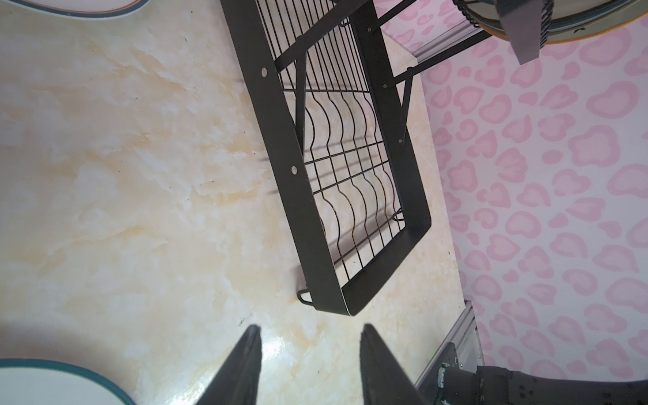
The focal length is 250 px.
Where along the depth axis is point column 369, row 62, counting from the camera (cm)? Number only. 45.0
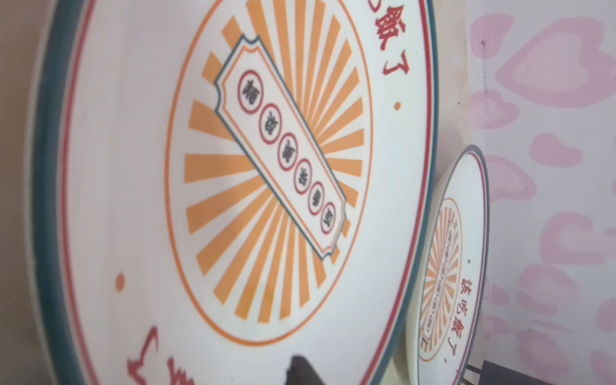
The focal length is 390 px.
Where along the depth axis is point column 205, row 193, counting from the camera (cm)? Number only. 10.6
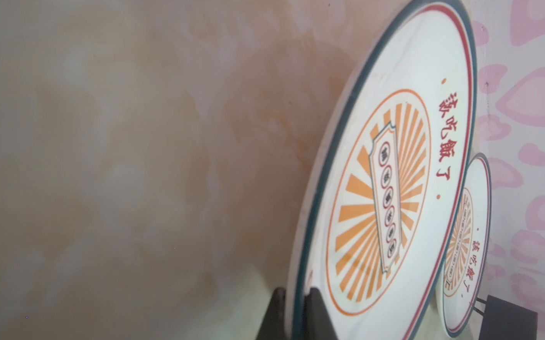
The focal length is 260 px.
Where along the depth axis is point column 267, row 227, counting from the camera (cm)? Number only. 11.1
